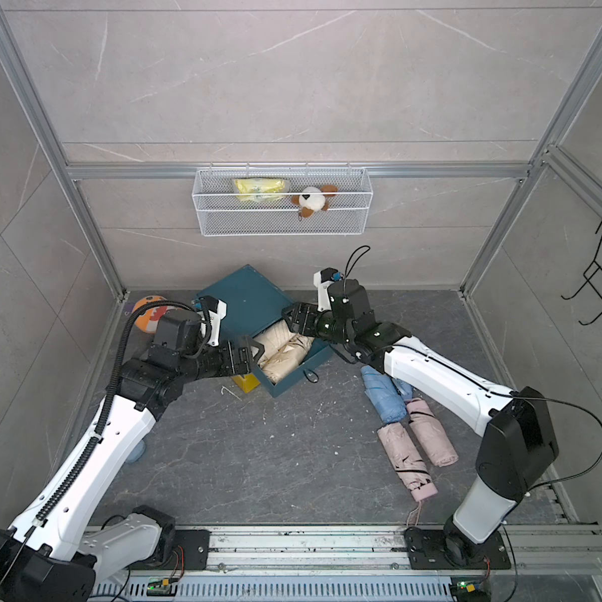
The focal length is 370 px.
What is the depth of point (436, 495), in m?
0.809
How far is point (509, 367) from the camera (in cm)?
109.4
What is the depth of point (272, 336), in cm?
84.5
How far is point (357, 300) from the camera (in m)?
0.633
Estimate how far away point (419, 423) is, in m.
0.901
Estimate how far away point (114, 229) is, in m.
1.090
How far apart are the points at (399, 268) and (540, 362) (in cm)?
47.6
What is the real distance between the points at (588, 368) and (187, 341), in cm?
87.8
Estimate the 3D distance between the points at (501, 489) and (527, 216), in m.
0.824
